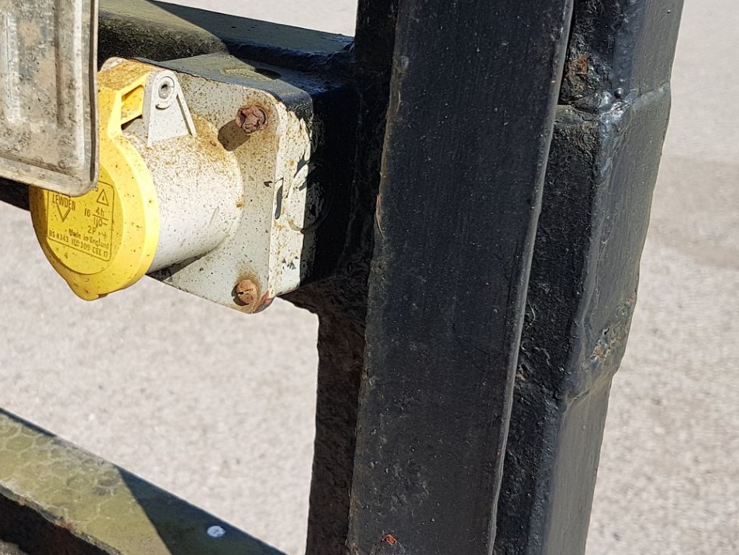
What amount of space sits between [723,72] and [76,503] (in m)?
5.15

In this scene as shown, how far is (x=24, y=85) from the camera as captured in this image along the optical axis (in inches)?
32.1

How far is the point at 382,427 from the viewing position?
87 centimetres

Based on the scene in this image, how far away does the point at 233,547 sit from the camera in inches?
47.9

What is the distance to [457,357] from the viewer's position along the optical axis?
32.1 inches

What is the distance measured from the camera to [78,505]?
1281 mm

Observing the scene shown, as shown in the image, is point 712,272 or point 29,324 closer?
point 29,324

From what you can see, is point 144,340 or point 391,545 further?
point 144,340

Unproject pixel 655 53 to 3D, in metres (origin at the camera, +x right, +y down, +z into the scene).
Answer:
(0.18, -0.14, 0.80)

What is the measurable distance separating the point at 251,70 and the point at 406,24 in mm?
186

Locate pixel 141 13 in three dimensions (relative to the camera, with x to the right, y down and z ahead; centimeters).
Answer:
(-21, -24, 110)

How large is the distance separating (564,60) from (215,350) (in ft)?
7.37

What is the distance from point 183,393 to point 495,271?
2.01 metres

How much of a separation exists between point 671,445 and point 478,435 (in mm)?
1962

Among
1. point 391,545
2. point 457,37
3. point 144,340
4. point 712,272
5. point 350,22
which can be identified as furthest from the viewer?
point 350,22

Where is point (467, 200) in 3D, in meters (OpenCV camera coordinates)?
(0.06, -0.05, 0.78)

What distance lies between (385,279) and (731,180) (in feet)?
12.2

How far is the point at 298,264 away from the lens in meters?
0.89

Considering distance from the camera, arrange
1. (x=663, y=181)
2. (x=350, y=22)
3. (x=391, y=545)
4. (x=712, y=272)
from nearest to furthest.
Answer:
(x=391, y=545) → (x=712, y=272) → (x=663, y=181) → (x=350, y=22)

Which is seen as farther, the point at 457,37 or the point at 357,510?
the point at 357,510

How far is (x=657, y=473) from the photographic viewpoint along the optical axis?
258cm

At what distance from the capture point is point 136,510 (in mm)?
1279

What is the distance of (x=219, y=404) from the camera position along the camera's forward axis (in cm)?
269
